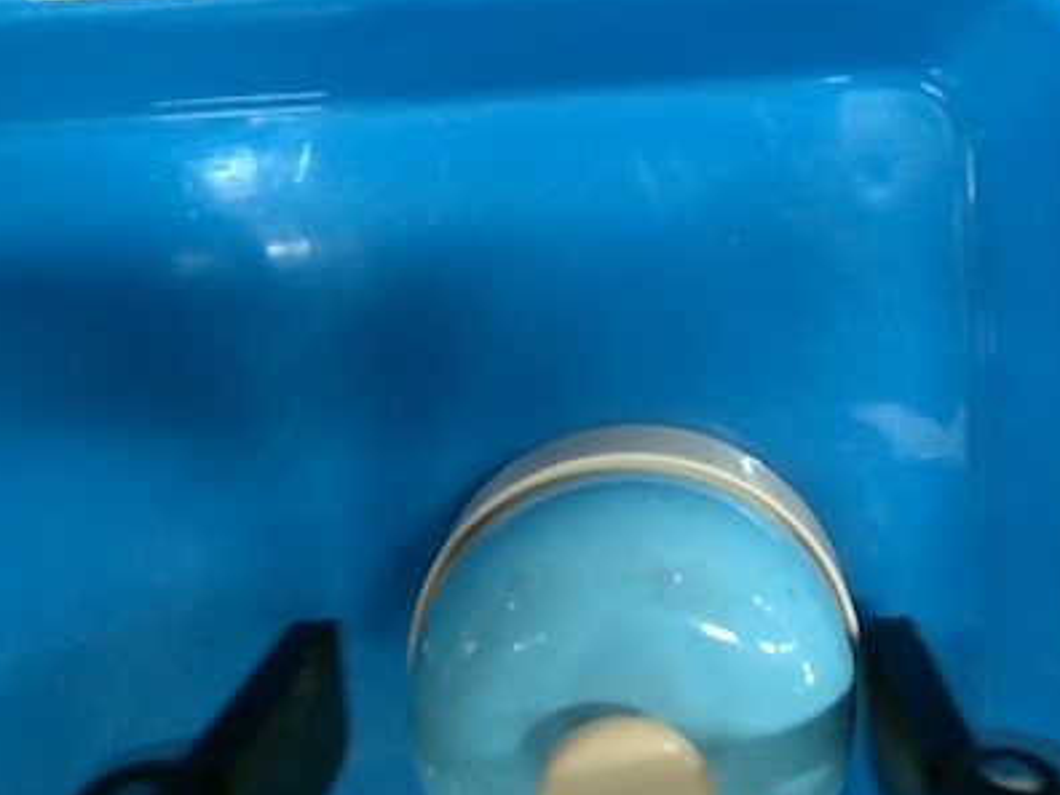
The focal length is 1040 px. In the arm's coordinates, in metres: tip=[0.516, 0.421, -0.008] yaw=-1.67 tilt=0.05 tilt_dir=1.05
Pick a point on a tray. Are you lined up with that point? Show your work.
Tray: at (244, 212)
Spot straight below the gripper: (601, 648)
Gap right in the picture ≈ -0.049 m
Gap up in the picture ≈ 0.070 m
Picture right, in the arm's axes = (cos(yaw), sin(yaw)) = (cos(-1.67), sin(-1.67)) = (-0.099, -0.995)
Picture up, in the arm's axes = (-sin(yaw), cos(yaw)) = (0.995, -0.099)
Move = gap right · picture right + gap up · picture up = -0.049 · (-0.099, -0.995) + 0.070 · (0.995, -0.099) = (0.075, 0.042) m
Target = tip + move = (0.516, 0.421) + (0.075, 0.042) = (0.591, 0.463) m
Length of the move = √(0.075² + 0.042²) = 0.086 m
Lined up (within 0.02 m)? 0.086 ≥ 0.02, so no
